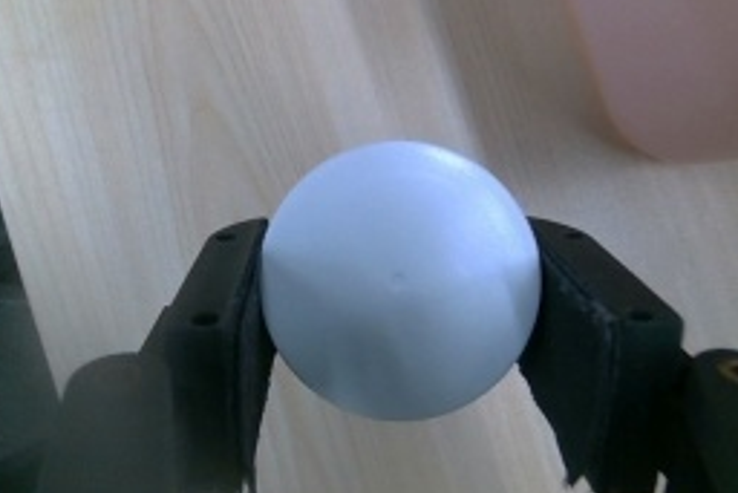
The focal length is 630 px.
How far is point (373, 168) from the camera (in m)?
0.09
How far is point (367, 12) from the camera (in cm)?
18.3
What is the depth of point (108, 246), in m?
0.19
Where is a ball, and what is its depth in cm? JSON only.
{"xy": [399, 252], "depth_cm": 8.0}
